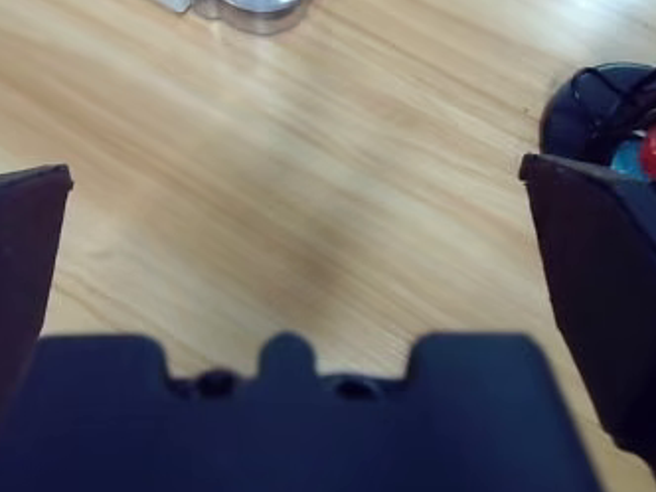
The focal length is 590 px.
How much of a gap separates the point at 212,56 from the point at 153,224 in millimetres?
113

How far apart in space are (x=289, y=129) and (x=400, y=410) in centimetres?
31.4

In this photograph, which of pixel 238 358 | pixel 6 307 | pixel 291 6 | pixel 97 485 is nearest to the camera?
pixel 97 485

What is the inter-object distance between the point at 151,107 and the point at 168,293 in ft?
0.375

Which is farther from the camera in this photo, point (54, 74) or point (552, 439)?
point (54, 74)

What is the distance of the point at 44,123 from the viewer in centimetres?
33.8

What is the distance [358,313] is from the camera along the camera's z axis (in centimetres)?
33.4

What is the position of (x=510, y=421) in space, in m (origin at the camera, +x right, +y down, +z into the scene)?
(0.015, 0.015, 0.052)

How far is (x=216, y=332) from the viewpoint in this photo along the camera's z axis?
0.324 m

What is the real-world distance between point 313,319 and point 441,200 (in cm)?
10.4

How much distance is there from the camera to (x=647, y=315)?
8.3 centimetres

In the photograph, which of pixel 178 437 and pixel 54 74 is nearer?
pixel 178 437

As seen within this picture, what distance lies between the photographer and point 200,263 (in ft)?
1.084

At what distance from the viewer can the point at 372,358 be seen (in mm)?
330

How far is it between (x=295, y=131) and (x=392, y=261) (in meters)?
0.097

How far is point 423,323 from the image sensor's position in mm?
337

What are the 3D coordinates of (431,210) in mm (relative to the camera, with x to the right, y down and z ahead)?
(61, -21, 350)

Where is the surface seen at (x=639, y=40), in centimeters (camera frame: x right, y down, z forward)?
(20.1, -13.4, 38.6)

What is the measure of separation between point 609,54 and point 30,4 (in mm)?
373

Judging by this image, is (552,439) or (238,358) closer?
(552,439)

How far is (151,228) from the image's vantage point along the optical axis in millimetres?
332

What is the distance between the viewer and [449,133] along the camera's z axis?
36.1 cm

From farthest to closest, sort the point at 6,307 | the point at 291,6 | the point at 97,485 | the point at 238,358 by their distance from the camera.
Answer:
the point at 291,6, the point at 238,358, the point at 6,307, the point at 97,485
